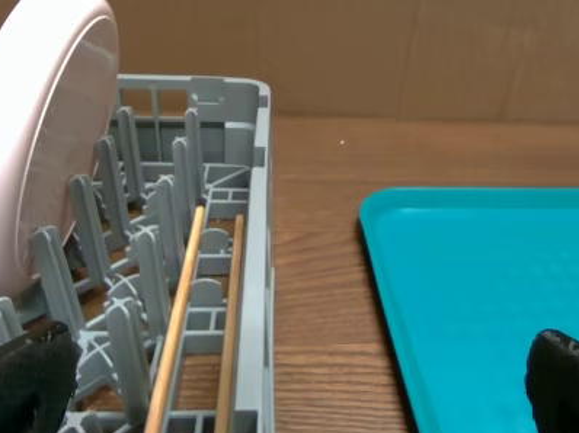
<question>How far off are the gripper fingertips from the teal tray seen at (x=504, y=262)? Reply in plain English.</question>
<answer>Measured at the fingertips, my distance to the teal tray seen at (x=504, y=262) is 325 mm.</answer>
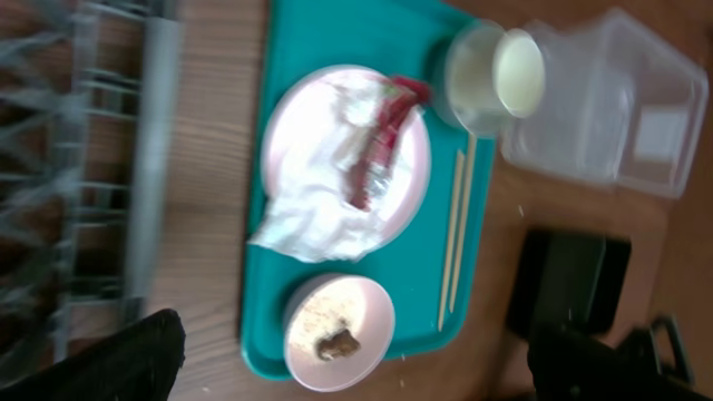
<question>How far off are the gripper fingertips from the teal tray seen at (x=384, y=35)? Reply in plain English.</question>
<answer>Measured at the fingertips, my distance to the teal tray seen at (x=384, y=35) is 352 mm.</answer>
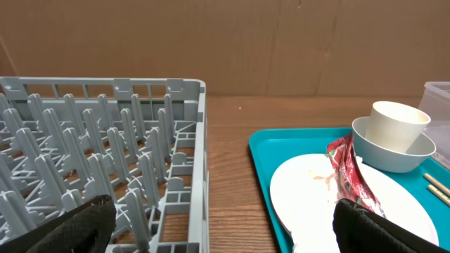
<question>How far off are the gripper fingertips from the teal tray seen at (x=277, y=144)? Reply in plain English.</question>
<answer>Measured at the fingertips, my distance to the teal tray seen at (x=277, y=144) is 339 mm.</answer>
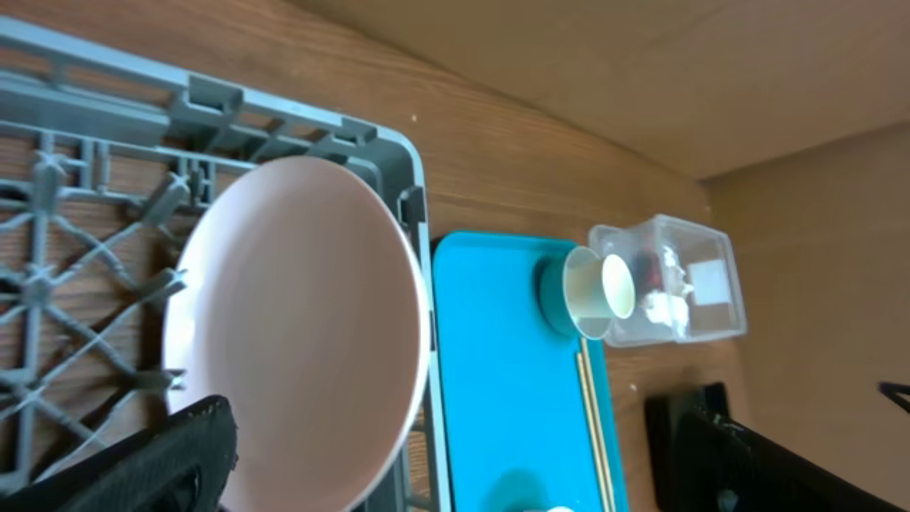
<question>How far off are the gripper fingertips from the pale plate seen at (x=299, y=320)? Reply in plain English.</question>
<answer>Measured at the fingertips, my distance to the pale plate seen at (x=299, y=320) is 172 mm.</answer>
